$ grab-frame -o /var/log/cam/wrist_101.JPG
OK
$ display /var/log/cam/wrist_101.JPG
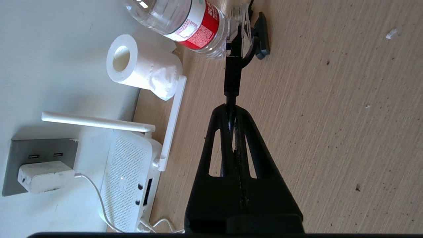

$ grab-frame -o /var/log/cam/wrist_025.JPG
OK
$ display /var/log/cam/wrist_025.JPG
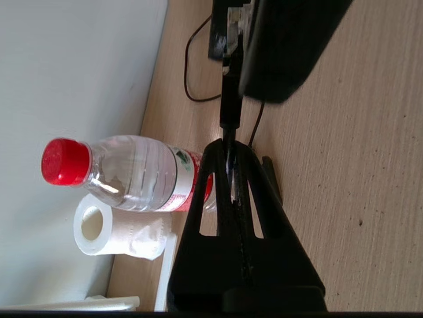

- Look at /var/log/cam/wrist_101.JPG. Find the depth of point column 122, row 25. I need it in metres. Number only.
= 0.396
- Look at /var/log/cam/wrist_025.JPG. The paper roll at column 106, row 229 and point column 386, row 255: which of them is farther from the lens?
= paper roll at column 106, row 229
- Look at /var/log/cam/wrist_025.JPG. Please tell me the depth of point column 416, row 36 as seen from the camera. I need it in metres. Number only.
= 0.285
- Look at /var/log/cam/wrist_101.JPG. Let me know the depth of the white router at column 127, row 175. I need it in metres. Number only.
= 0.435
